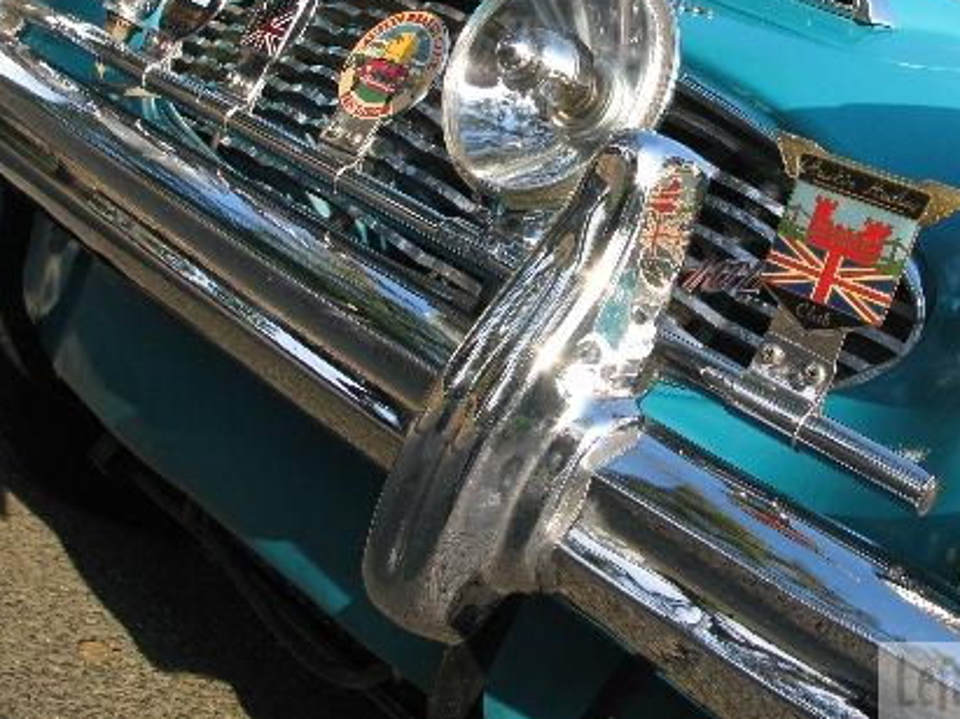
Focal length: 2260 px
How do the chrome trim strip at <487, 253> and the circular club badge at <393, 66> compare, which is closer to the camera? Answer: chrome trim strip
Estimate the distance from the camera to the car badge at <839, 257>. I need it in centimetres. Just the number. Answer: 129
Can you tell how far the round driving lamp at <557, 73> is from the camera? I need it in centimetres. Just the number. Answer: 144
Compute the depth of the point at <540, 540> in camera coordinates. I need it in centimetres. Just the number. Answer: 118
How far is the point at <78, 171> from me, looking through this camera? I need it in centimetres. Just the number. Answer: 155
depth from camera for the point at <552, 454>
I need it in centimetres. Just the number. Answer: 117
